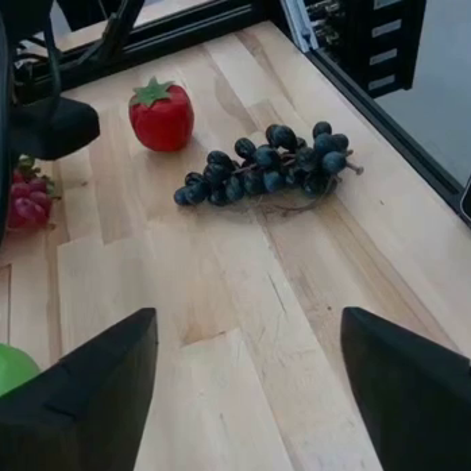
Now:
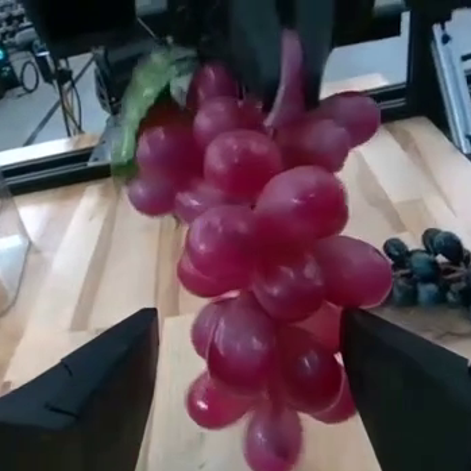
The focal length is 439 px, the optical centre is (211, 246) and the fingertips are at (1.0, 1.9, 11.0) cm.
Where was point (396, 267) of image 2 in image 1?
[247, 163]
